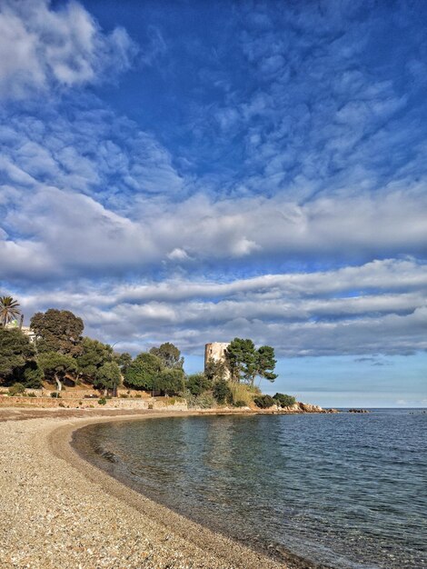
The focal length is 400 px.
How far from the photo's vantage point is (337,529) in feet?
47.3

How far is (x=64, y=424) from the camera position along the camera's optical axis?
48.0 metres

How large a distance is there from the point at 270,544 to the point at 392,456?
2903 cm

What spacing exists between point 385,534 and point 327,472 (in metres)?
13.0

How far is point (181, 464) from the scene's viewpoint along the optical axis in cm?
2639

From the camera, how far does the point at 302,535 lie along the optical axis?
13539 mm

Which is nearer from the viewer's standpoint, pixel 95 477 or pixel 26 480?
pixel 26 480

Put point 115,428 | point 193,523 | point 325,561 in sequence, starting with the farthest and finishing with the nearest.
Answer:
point 115,428 → point 193,523 → point 325,561

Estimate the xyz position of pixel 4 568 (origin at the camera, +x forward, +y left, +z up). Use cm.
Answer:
(820, 433, -589)

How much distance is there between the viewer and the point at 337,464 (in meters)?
30.0

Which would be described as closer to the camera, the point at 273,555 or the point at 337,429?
the point at 273,555

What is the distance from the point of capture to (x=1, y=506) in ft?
40.7

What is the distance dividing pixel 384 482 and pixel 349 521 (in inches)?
411

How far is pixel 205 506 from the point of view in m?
16.6

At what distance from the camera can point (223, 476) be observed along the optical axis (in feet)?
76.1

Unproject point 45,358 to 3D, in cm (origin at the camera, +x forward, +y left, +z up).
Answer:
(7944, 3369, -1488)

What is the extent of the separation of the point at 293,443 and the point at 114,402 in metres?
46.3

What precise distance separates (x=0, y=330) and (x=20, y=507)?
57342 mm

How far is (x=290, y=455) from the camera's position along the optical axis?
3338cm

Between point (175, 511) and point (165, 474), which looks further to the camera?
point (165, 474)

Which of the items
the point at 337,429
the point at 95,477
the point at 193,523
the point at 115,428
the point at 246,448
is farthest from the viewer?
the point at 337,429

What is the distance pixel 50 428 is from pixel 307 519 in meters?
33.6

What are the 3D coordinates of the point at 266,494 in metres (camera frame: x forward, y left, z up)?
(19.25, -2.59, -10.24)
